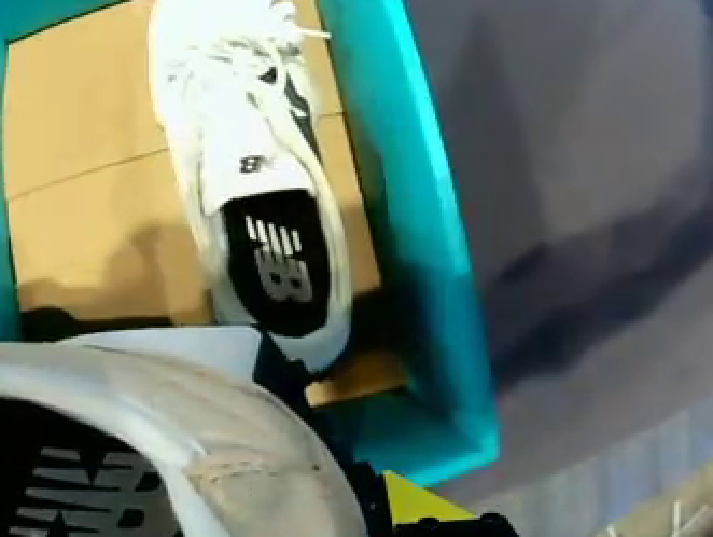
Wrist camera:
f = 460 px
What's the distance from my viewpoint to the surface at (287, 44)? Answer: Depth: 259 millimeters.
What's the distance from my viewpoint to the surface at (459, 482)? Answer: Depth: 349 millimeters.
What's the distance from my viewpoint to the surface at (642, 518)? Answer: Depth: 1336 millimeters.
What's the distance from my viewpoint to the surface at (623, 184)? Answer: Depth: 384 millimeters.
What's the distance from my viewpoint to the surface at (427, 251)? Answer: Depth: 229 millimeters.
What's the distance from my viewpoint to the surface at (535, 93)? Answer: Depth: 366 millimeters.
